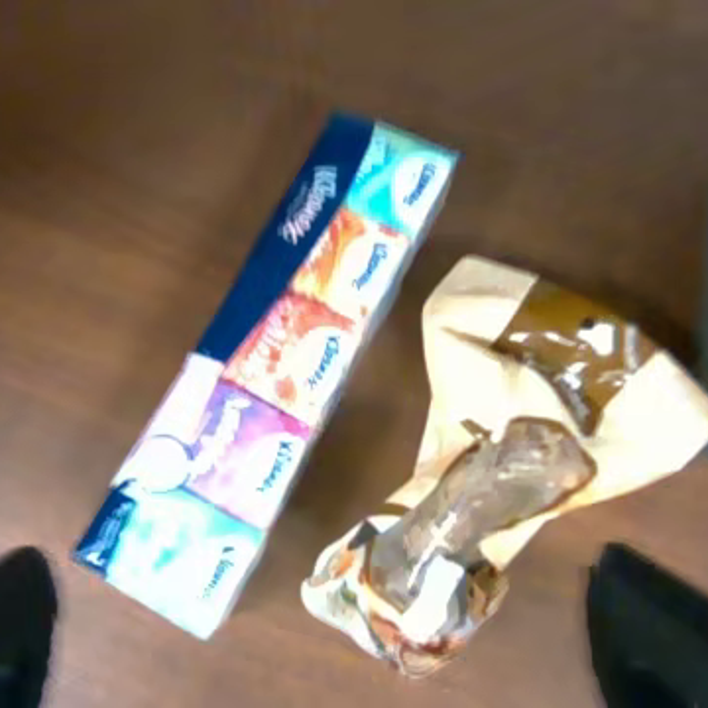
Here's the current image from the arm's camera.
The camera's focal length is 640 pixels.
Straight-line range from the fingertips to the beige snack packet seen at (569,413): 242 millimetres.
Counting only the direction the gripper points, the multicolour tissue pack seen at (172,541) is ahead of the jaw tips by 150 millimetres.
Laterally, the multicolour tissue pack lies away from the gripper tips by 76 millimetres left.
